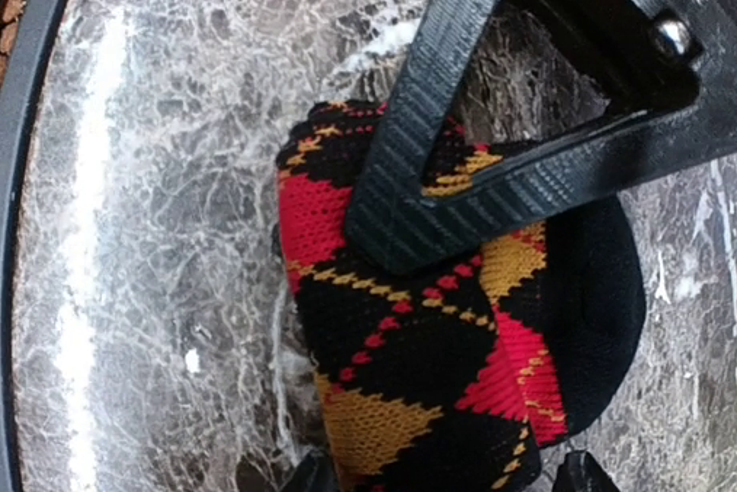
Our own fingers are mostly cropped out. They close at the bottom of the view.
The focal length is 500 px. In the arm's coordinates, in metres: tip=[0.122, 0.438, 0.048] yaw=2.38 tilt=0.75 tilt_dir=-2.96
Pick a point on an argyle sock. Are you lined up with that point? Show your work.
Argyle sock: at (464, 364)
Going straight down, the gripper lands at: (428, 465)
Gap right in the picture ≈ 0.008 m
Gap up in the picture ≈ 0.018 m
Picture right, in the arm's axes = (cos(yaw), sin(yaw)) = (cos(2.38), sin(2.38)) = (-0.724, 0.690)
Picture up, in the arm's axes = (-sin(yaw), cos(yaw)) = (-0.690, -0.724)
Move = gap right · picture right + gap up · picture up = 0.008 · (-0.724, 0.690) + 0.018 · (-0.690, -0.724) = (-0.018, -0.008) m
New position = tip + move = (0.122, 0.438) + (-0.018, -0.008) = (0.104, 0.430) m
Length of the move = √((-0.018)² + (-0.008)²) = 0.01970 m
Lined up (within 0.02 m)? 0.01970 < 0.02, so yes
